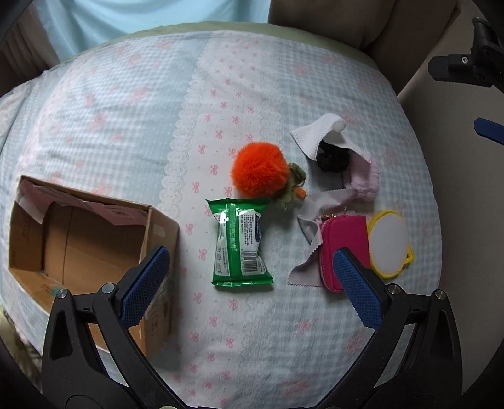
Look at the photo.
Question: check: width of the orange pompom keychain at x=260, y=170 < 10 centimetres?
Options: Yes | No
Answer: Yes

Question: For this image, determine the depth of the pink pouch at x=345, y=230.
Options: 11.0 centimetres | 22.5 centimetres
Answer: 22.5 centimetres

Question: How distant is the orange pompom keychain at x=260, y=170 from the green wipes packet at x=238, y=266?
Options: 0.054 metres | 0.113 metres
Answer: 0.113 metres

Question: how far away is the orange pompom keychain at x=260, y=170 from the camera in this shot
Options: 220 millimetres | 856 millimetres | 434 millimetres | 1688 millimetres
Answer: 220 millimetres

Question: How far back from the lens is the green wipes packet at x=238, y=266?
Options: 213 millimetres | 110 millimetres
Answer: 213 millimetres

